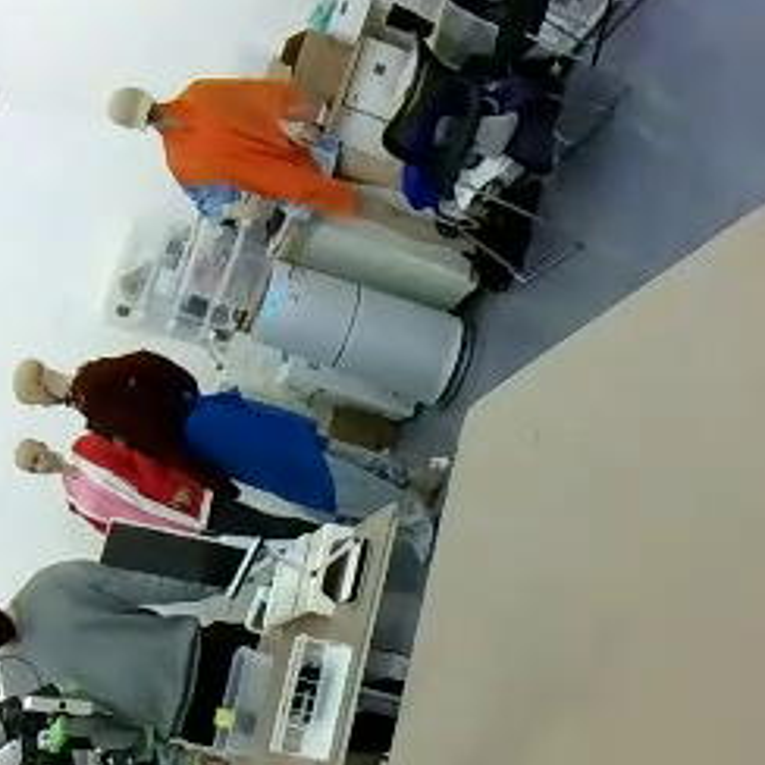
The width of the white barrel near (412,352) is 32.0 cm.
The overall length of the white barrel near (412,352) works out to 79.8 cm.
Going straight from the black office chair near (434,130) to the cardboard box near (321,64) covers 48.0 cm.
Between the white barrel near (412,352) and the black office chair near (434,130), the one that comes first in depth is the black office chair.
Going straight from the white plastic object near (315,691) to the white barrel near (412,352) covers 239.5 cm.
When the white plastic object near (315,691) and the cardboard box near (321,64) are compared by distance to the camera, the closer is the white plastic object.
